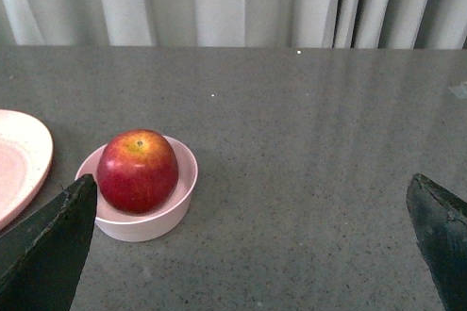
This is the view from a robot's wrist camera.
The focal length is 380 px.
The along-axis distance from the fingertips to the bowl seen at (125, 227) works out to 0.16 m.
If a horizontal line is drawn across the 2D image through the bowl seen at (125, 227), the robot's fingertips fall above it.
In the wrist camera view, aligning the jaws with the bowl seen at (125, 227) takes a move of 0.10 m left and 0.20 m down.
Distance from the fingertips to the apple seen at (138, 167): 0.26 m.
